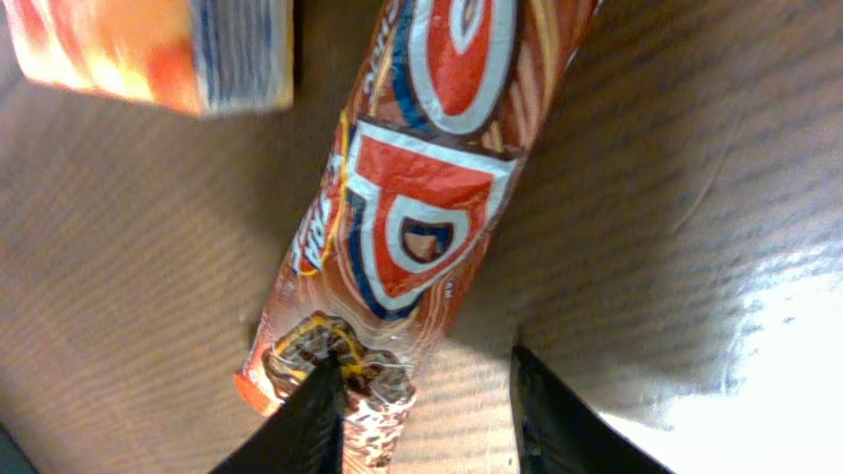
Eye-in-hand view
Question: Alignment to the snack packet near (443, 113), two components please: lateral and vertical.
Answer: 0.4 centimeters right and 6.2 centimeters up

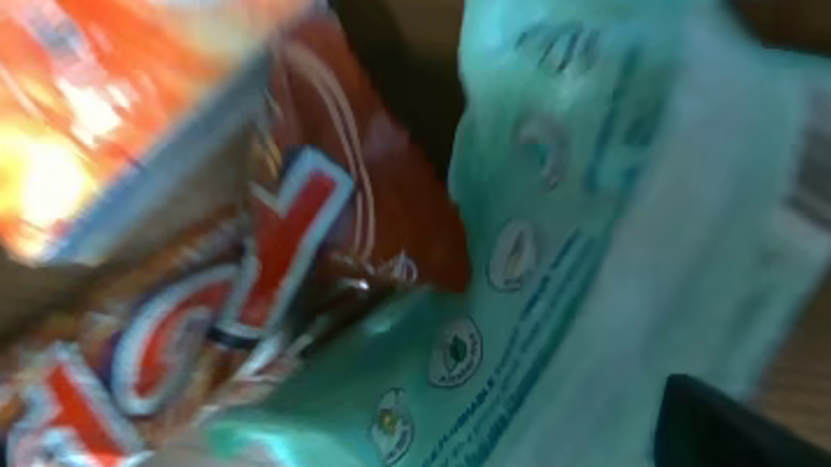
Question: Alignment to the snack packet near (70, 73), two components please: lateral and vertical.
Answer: 4.2 centimeters left and 3.4 centimeters up

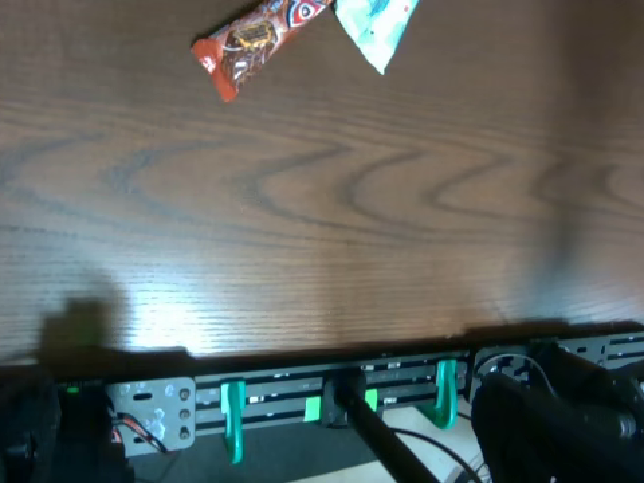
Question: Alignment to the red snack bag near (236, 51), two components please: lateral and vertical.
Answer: 2.3 centimeters left and 5.6 centimeters up

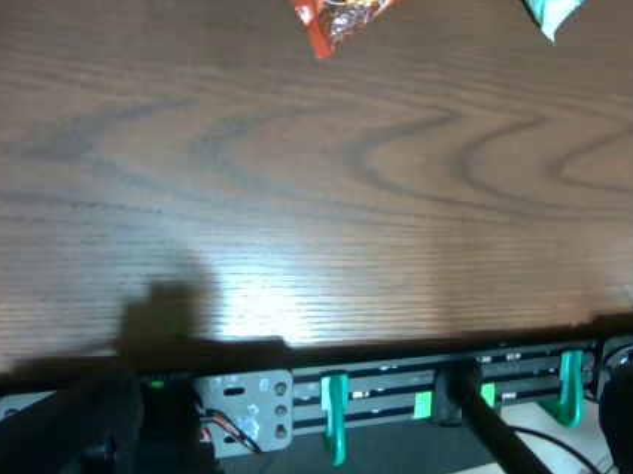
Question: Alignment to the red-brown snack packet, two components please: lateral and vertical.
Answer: 2.0 centimeters left and 6.0 centimeters up

